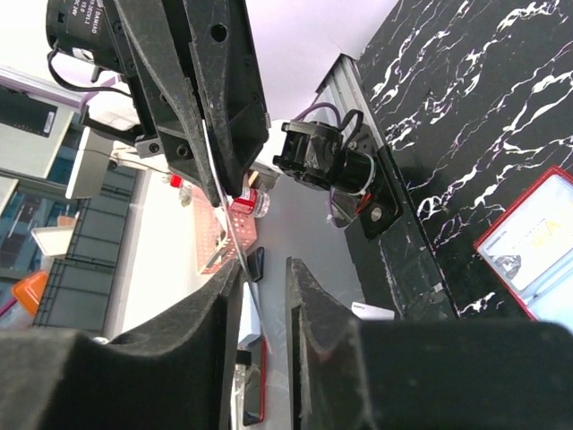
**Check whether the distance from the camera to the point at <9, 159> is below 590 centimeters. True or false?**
True

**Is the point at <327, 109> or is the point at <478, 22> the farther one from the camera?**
The point at <327, 109>

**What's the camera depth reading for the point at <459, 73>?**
47.9 centimeters

